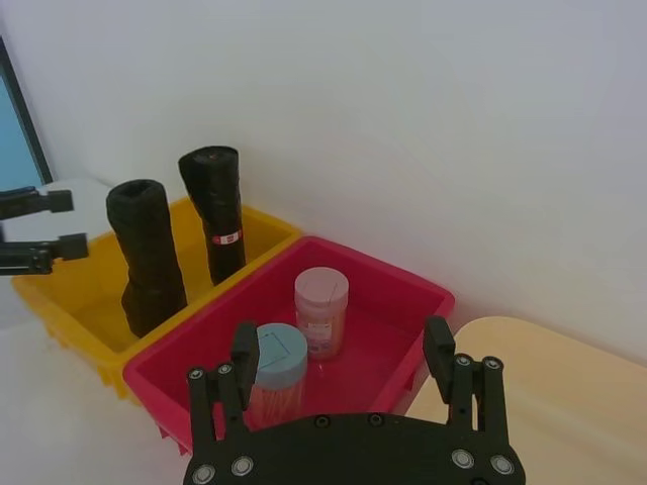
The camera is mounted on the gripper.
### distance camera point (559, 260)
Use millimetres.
321

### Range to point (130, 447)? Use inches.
12.3

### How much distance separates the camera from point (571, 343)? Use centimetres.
31.7

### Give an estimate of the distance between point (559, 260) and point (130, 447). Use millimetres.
376

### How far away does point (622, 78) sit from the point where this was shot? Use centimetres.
24.6

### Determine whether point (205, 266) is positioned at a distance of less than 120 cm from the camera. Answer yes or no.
Yes

